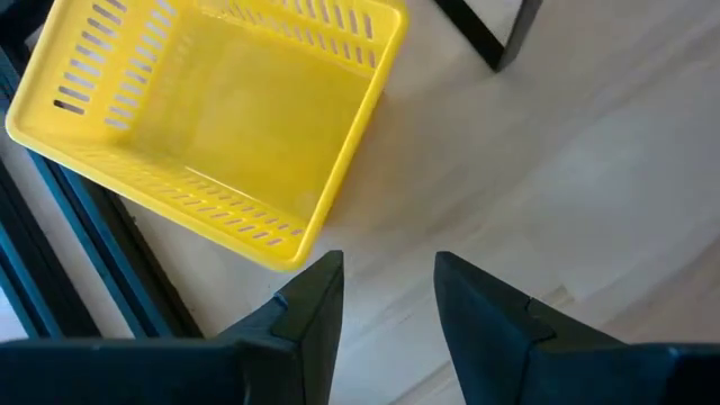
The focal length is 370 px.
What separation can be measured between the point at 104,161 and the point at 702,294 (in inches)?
11.16

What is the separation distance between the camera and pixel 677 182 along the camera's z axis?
0.562ft

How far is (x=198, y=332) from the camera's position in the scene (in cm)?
20.1

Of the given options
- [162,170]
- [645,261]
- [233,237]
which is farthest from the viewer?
[162,170]

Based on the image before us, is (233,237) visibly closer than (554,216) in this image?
Yes

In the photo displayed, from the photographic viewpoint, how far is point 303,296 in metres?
0.074

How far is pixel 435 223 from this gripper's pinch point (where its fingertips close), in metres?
0.083

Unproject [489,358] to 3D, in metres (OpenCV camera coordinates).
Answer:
(0.025, 0.030, 0.072)

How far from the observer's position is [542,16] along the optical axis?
0.608 ft

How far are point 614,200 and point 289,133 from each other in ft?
0.554

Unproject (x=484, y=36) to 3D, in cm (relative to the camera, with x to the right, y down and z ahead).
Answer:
(6.3, -8.8, 18.8)

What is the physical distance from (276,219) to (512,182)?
122 millimetres

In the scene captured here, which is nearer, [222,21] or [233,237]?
[233,237]

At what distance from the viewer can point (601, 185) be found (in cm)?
17.6

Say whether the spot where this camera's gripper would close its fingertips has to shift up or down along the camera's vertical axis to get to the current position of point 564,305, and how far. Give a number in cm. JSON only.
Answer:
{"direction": "down", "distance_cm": 2.9}

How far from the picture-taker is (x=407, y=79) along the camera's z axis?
0.194 meters

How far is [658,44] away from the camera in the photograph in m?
0.176

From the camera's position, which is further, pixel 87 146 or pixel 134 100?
pixel 134 100

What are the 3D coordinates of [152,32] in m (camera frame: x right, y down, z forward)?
(-0.117, -0.097, 0.200)

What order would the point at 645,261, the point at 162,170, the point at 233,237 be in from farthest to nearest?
the point at 162,170 > the point at 645,261 > the point at 233,237

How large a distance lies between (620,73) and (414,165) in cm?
11.0

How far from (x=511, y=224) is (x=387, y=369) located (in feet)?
0.318

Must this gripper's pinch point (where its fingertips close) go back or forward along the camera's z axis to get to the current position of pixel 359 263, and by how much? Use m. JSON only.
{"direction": "forward", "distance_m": 0.083}

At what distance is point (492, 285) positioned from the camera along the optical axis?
81mm

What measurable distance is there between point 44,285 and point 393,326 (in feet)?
0.648

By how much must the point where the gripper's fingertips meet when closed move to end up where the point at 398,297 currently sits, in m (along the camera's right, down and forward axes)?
(0.008, 0.028, 0.078)

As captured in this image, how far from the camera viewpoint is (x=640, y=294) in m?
0.171
